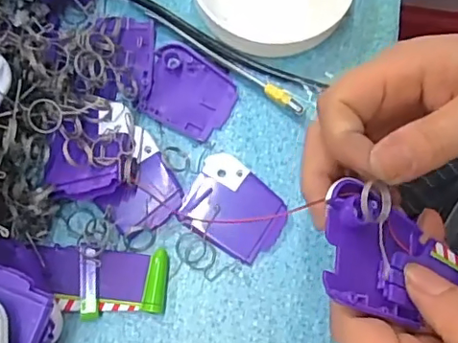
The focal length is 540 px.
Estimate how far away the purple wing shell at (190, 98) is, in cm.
35.4
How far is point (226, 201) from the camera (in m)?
0.333
